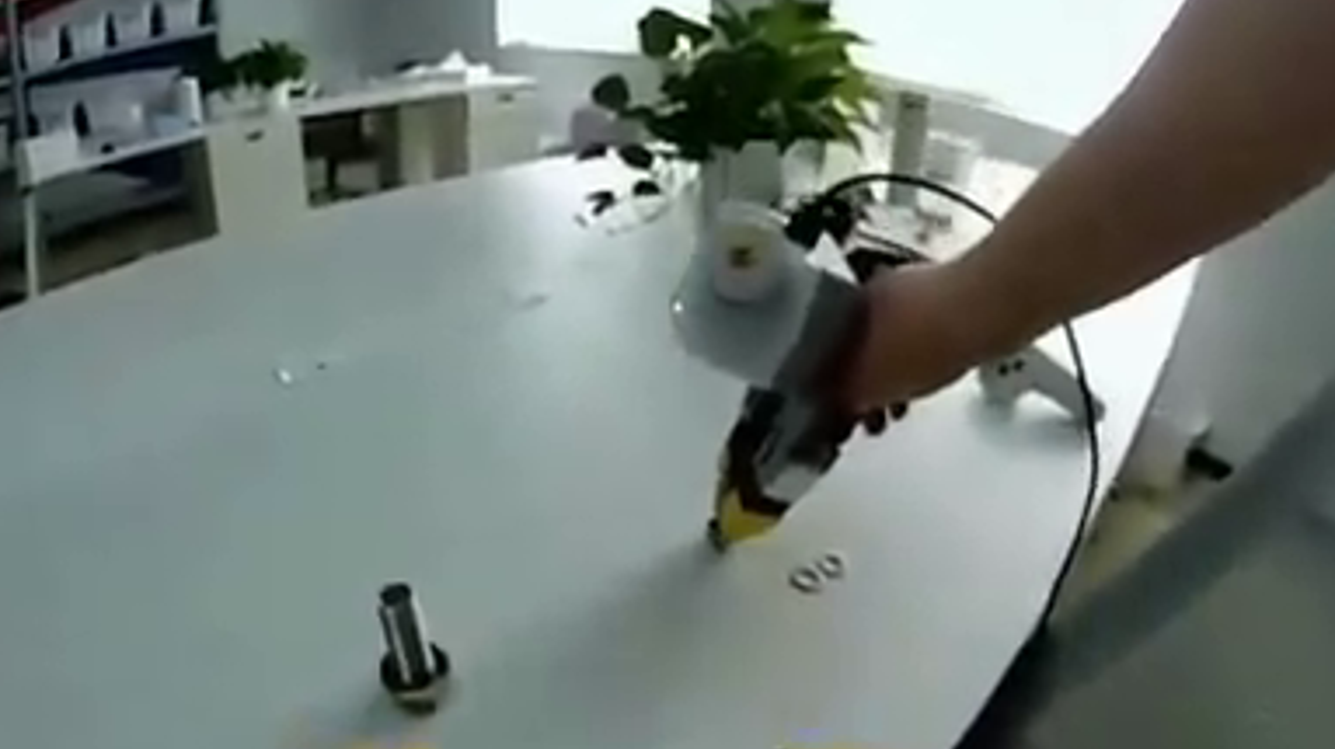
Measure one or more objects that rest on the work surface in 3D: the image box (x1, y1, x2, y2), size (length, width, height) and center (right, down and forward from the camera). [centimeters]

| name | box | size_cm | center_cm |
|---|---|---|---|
| metal cylinder | [376, 582, 436, 690] | [2.0, 1.6, 6.6] | [-11.7, 12.8, 30.5] |

